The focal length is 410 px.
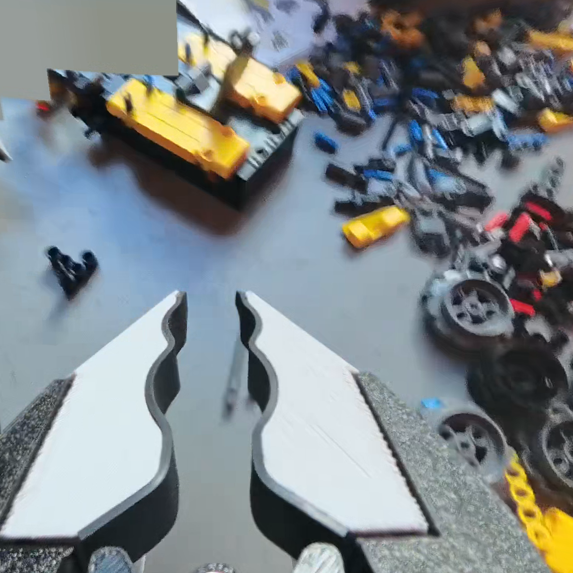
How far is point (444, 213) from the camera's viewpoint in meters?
0.242

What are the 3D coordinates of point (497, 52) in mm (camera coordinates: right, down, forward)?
(129, -145, 311)

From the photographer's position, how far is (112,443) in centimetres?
7.0

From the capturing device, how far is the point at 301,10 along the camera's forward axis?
31.5 centimetres

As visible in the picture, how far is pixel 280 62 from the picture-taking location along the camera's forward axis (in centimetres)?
28.5

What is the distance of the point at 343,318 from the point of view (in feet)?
0.685

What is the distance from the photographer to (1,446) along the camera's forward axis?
65 millimetres

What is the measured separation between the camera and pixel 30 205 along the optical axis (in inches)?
8.27

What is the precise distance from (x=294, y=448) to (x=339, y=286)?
147 millimetres

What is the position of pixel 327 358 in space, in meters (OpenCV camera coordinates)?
(0.009, 0.019, 0.104)

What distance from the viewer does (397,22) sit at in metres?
0.319

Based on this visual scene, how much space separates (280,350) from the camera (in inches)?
4.12

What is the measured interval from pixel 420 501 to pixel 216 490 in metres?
0.117

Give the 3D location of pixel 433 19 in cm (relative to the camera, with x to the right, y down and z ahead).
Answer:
(9.1, -17.2, 31.8)

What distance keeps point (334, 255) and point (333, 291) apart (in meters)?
0.021
